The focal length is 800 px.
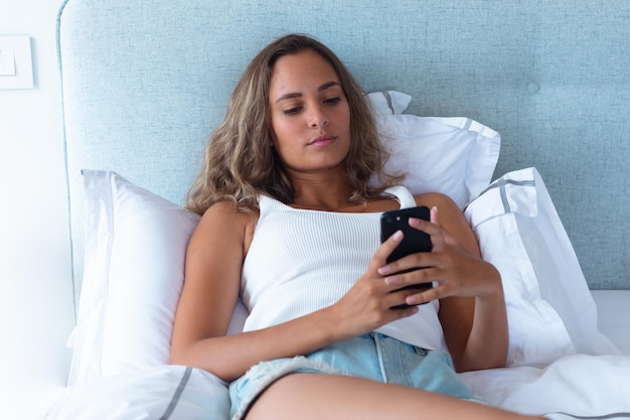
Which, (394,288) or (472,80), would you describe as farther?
(472,80)

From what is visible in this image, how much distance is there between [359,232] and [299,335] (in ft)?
0.95

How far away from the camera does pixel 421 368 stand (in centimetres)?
124

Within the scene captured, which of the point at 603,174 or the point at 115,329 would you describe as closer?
the point at 115,329

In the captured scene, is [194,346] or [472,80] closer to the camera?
[194,346]

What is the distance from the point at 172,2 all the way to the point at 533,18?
797mm

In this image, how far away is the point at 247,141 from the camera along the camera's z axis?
1595 millimetres

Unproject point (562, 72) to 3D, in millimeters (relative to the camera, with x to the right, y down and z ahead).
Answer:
(554, -309, 1797)

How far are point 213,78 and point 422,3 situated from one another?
49cm

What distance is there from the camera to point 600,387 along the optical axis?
1.21m

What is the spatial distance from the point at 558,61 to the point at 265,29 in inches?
25.9

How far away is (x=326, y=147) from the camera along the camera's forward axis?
153 cm

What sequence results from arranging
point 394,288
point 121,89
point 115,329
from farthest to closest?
point 121,89
point 115,329
point 394,288

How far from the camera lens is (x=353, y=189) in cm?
164

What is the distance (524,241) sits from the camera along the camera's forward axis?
1.57 meters

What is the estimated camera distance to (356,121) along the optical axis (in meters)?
1.65

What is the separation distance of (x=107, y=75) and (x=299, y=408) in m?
0.96

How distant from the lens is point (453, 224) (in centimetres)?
155

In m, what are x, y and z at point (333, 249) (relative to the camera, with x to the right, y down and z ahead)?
(0.03, 0.07, 1.40)

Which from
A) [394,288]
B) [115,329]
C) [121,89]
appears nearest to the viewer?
[394,288]

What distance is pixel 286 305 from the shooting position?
1327mm

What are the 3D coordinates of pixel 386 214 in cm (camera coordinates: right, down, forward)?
(10, 1, 111)

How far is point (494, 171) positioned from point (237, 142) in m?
0.60
